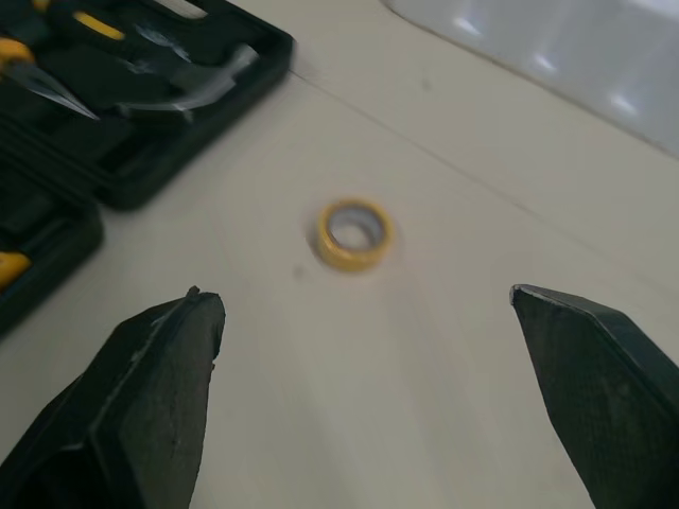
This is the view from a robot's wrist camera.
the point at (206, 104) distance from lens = 0.28 m
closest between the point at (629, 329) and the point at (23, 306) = the point at (629, 329)
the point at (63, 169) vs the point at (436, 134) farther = the point at (436, 134)
